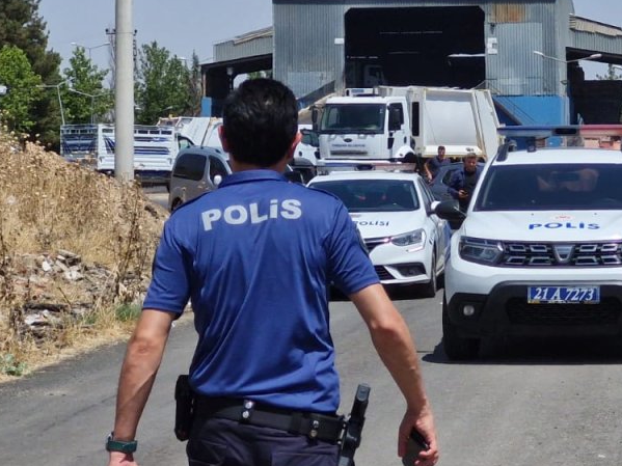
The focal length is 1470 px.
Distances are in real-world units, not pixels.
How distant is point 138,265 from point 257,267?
14151 millimetres

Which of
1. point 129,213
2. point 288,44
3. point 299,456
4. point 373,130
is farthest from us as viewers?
point 288,44

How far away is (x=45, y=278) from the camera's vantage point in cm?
1736

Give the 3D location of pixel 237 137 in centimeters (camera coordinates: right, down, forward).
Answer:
(-20, -27, 410)

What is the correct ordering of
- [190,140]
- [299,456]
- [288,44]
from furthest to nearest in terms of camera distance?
[288,44], [190,140], [299,456]

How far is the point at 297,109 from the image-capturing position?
4170 mm

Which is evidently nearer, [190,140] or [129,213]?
[129,213]

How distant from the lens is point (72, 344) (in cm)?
1345

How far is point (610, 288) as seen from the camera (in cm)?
1134

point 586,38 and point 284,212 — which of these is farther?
point 586,38

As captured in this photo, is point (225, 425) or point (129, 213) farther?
point (129, 213)

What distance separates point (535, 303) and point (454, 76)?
58.7m

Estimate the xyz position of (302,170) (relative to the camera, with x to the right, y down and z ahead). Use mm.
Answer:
(-189, -1446, 34143)

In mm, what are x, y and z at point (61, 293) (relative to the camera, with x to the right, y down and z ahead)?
(-2645, 641, 15931)

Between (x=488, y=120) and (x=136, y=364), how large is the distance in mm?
36231

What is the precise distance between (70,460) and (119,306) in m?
7.04

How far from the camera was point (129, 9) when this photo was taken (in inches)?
883

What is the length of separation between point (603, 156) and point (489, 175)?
42.3 inches

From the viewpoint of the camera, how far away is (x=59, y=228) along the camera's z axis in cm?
2020

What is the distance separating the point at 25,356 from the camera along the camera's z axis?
12.4 meters

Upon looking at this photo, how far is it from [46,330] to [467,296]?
4.40m

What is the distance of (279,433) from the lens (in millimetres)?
3885

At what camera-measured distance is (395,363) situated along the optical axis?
404cm
